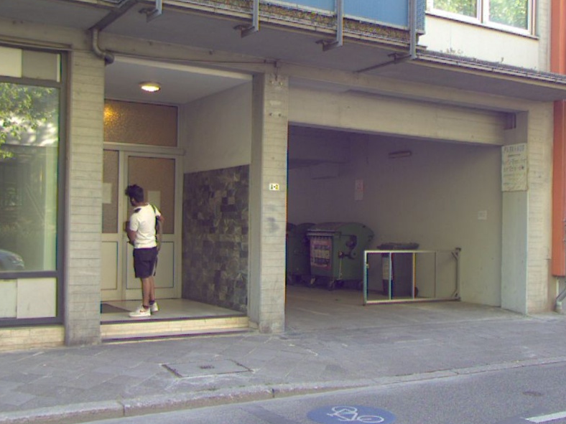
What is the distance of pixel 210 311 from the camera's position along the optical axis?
368 inches

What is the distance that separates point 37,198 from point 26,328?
1656mm

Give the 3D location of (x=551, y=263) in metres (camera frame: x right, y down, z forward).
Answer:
(4.68, 0.86, 12.49)

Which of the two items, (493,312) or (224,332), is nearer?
(224,332)

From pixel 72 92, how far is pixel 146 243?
2.12 metres

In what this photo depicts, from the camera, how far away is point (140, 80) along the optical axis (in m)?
9.79

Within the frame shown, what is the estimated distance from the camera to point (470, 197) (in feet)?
44.2

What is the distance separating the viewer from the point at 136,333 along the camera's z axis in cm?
868

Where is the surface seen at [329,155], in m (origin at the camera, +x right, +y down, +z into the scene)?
(1.06, -1.26, 16.45)

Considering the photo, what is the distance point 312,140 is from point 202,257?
226 inches

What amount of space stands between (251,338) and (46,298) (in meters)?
2.47

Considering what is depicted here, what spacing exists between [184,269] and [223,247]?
1540 mm

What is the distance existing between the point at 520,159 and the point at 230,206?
546 centimetres

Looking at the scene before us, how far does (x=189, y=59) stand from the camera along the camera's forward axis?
353 inches

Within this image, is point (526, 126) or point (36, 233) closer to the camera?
point (36, 233)

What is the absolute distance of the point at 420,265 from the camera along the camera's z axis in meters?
14.6

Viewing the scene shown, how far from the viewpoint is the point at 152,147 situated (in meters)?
11.2

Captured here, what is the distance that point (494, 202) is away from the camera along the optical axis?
13025mm

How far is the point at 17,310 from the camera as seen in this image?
7.85 m

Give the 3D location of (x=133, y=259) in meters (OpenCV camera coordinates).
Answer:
(-1.94, 0.59, 9.09)

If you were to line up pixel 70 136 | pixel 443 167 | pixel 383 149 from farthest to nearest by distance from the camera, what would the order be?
pixel 383 149, pixel 443 167, pixel 70 136

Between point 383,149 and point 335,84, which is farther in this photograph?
point 383,149

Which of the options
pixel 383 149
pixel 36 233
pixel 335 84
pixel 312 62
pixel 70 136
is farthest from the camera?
pixel 383 149
